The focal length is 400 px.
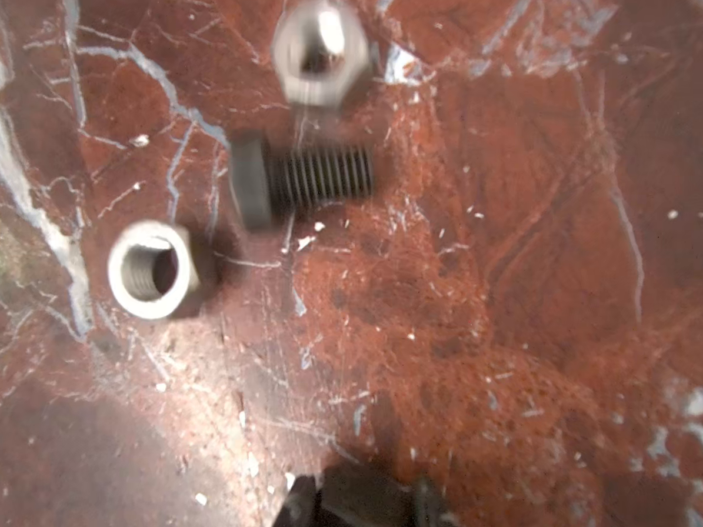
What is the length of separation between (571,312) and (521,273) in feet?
0.049

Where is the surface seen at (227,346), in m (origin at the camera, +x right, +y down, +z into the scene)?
(-0.034, 0.022, 0.111)

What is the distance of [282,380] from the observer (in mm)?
108

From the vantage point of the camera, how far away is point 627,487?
0.093 m

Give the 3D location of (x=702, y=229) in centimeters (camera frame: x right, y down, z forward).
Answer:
(8.5, -0.8, 9.5)

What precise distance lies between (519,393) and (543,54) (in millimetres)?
83

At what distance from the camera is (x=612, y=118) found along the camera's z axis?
10.0 cm

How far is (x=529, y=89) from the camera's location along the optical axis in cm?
10.4

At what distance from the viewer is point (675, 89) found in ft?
0.323

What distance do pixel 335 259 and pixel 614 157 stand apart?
7.6 centimetres

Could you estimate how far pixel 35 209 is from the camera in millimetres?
126

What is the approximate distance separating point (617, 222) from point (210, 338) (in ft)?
0.364

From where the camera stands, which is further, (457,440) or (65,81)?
(65,81)

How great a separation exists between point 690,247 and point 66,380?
6.78 inches

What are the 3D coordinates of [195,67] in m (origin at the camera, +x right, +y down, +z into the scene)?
(-0.047, -0.055, 0.121)

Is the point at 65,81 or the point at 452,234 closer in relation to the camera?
the point at 452,234

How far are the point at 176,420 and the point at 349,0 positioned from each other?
122mm

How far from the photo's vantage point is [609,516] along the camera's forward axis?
93 mm

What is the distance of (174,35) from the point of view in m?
0.123

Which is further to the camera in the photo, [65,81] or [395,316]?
[65,81]

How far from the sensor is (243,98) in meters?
0.117
